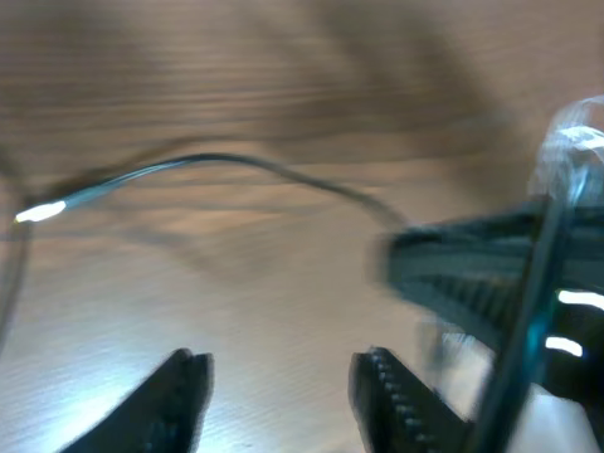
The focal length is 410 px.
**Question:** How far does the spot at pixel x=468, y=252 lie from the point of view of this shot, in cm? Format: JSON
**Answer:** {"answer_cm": 14.3}

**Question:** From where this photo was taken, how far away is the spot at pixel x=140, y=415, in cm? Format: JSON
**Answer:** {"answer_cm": 6.2}

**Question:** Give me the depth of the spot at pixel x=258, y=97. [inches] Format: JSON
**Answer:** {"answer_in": 11.6}

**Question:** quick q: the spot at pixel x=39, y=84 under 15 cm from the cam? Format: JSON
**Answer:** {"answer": false}

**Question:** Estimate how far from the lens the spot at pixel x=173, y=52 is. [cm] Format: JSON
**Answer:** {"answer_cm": 26.5}

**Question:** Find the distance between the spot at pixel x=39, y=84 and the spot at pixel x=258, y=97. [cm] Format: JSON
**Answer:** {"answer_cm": 13.7}

